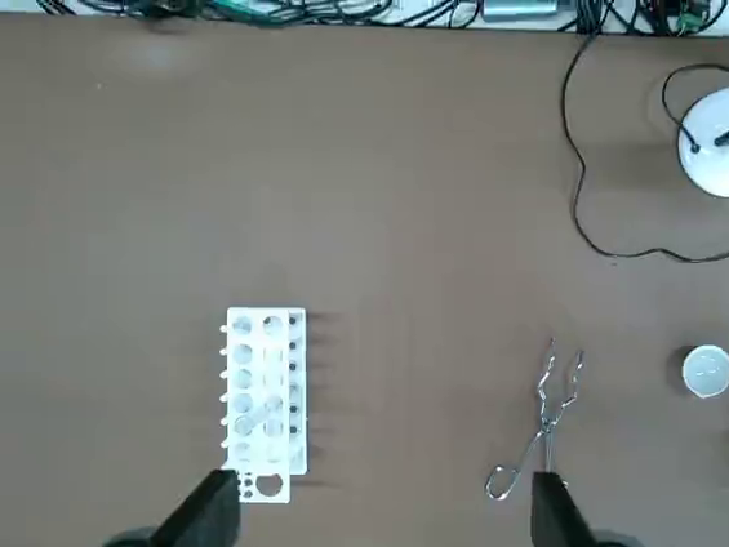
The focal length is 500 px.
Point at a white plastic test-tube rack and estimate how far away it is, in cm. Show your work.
Pixel: (266, 404)
Opposite edges: (264, 307), (264, 502)
Apparent size = 502 − 307 = 195 px
True size ≈ 22.3 cm
Depth = focal length × true size ÷ apparent size = 500 × 22.3 ÷ 195 = 57.2 cm
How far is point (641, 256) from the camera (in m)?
0.658
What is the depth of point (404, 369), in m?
0.662
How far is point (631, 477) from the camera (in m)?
0.672
